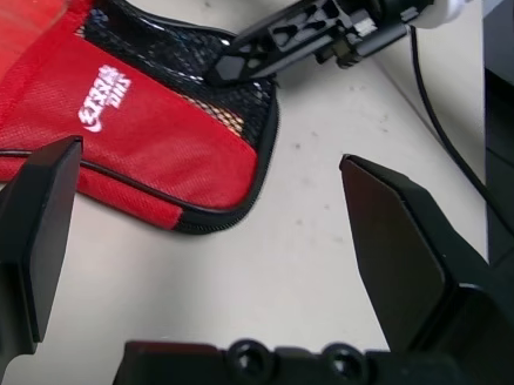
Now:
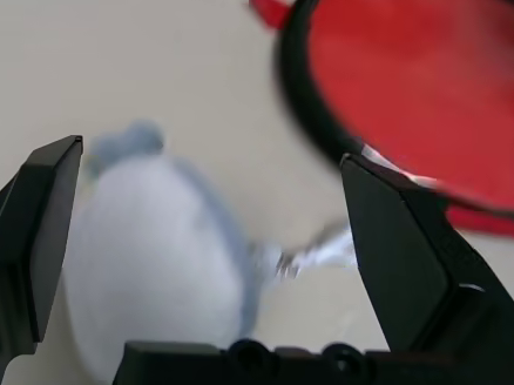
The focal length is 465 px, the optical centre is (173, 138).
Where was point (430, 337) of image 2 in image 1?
on the gripper
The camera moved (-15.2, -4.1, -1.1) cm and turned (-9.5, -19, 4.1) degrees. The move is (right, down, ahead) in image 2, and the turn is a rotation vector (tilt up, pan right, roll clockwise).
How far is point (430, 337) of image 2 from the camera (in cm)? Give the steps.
In image 1: it moves with the camera, so can't triangulate
Depth by eye ≈ 8.3 cm
